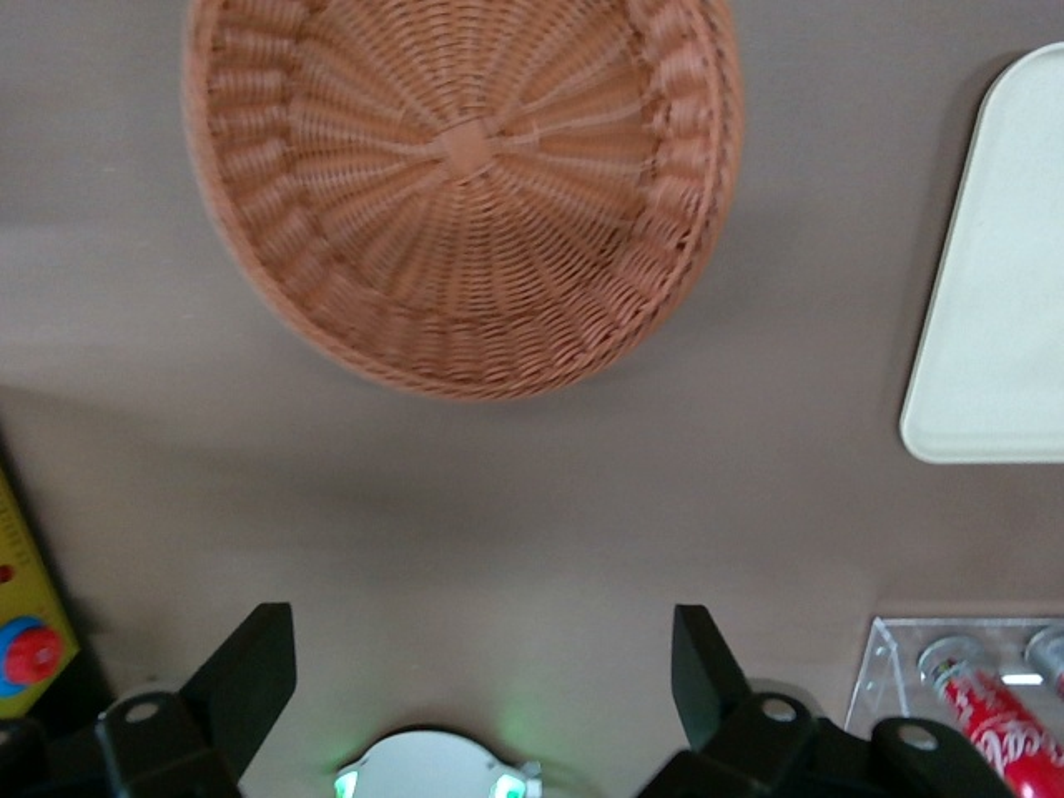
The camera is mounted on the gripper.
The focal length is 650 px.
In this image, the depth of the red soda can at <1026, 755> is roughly 459 mm.
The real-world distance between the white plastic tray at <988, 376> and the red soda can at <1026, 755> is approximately 272 mm.
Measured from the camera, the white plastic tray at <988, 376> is 443 mm away.
